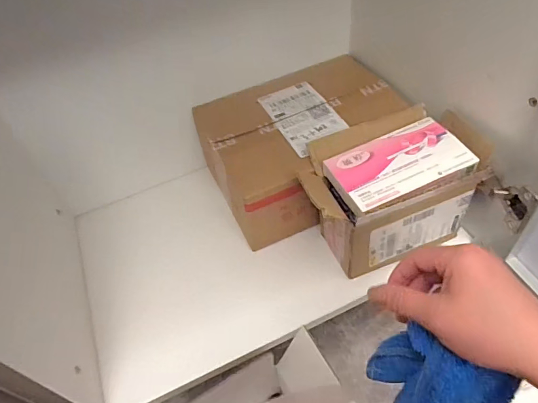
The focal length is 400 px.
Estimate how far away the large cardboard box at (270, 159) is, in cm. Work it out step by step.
Edge pixels: (216, 183), (407, 99)
Actual size ≈ 28.2 cm
Apparent size = √((407 - 216)² + (183 - 99)²) = 209 px
Distance from the camera = focal length · actual size / apparent size = 400 · 28.2 / 209 = 54.0 cm
